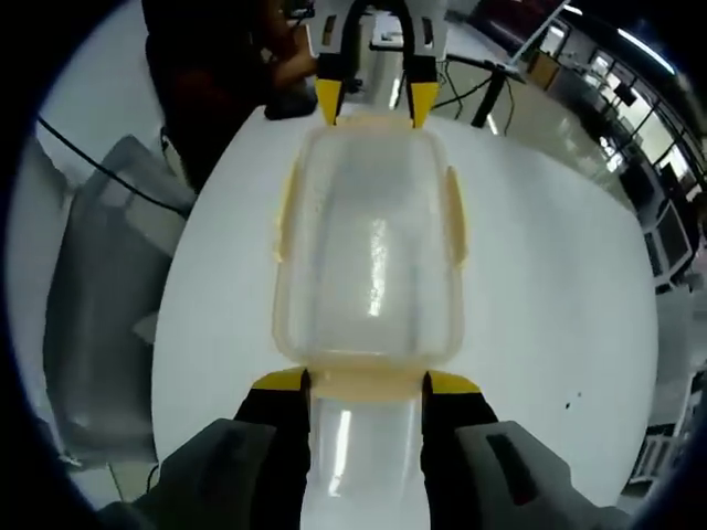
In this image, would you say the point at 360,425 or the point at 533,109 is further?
the point at 533,109

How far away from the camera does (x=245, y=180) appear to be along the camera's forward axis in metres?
0.29

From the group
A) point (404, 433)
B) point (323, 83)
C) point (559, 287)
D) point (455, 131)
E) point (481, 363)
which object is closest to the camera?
point (323, 83)

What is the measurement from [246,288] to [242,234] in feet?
0.23

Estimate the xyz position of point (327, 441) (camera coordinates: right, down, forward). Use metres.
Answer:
(-0.036, 0.176, 0.190)

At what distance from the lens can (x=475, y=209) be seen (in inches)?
11.41

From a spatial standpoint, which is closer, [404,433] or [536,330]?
[404,433]

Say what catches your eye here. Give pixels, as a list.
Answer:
- chair (99, 309)

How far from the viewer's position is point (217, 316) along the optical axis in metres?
0.23

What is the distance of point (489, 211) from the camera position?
29.1 centimetres

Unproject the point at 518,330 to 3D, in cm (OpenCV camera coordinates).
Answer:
(19.1, 7.6, 23.5)

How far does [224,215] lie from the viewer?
0.27 meters

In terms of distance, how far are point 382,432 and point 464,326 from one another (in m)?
0.14

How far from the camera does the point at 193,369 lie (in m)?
0.20

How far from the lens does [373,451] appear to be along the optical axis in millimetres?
188

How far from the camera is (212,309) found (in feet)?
0.75

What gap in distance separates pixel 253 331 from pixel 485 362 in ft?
0.84

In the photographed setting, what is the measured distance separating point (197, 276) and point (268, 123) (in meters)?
0.29
